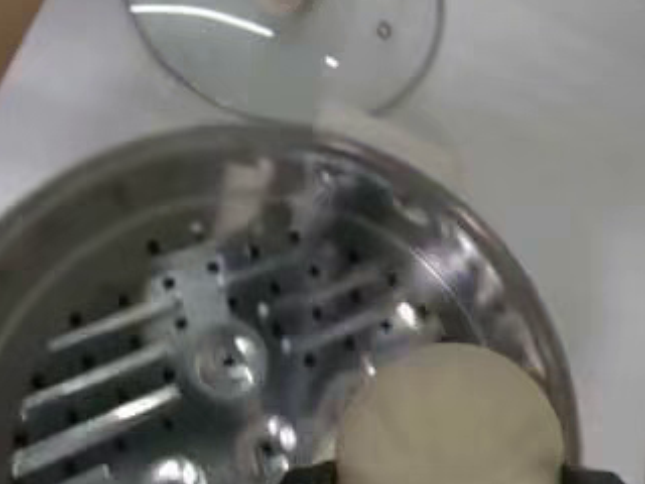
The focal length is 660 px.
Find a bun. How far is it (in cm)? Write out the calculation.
Pixel: (448, 442)
Edge pixels: (337, 441), (563, 441)
Size in the image = 563 - 337 = 226 px
Real size ≈ 7.8 cm
Distance from the camera = focal length × real size / size in the image = 660 × 7.8 / 226 = 22.8 cm
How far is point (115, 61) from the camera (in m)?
0.531
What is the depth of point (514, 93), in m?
0.629
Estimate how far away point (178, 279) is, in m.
0.361
